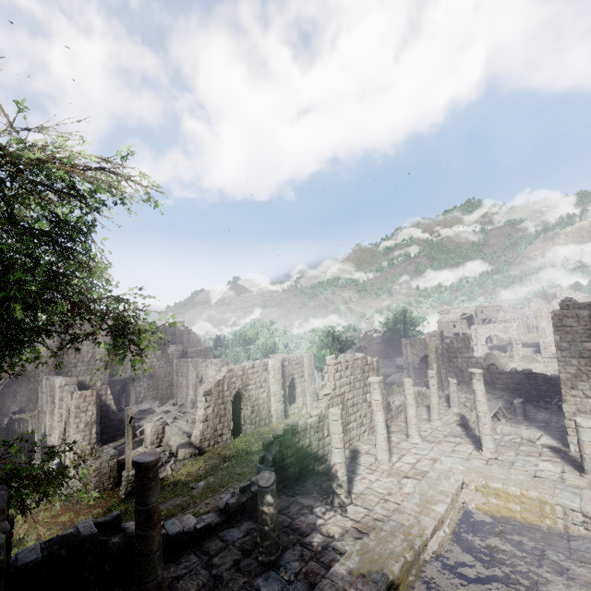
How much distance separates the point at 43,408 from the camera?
30.0 m

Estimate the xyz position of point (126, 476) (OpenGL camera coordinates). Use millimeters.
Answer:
(-9668, -10353, -16859)

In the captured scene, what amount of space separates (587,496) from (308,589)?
965 centimetres

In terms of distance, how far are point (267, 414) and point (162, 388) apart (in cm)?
2008

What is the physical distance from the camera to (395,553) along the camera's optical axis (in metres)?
8.07

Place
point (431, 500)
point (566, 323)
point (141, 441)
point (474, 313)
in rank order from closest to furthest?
point (431, 500) < point (566, 323) < point (141, 441) < point (474, 313)

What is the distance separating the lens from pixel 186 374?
3938cm

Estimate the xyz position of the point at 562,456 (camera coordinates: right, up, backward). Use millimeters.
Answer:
(12065, -7272, -13336)

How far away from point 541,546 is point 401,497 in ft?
13.6

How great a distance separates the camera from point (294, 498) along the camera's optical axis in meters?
11.7

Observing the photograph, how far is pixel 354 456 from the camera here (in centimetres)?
1486

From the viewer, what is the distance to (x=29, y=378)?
99.9ft

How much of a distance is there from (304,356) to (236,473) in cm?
1490

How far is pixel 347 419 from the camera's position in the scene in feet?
53.2

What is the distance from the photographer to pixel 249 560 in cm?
874

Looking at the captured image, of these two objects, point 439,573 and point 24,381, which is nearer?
point 439,573

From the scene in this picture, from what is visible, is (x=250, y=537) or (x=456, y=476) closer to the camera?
(x=250, y=537)

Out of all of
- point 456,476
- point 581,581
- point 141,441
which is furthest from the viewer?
point 141,441

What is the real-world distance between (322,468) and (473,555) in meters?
6.60

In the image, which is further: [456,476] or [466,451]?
[466,451]

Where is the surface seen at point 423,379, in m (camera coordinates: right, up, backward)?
(16.47, -10.88, -38.06)

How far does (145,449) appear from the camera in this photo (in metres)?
24.0

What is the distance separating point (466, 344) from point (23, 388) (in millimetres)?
48104
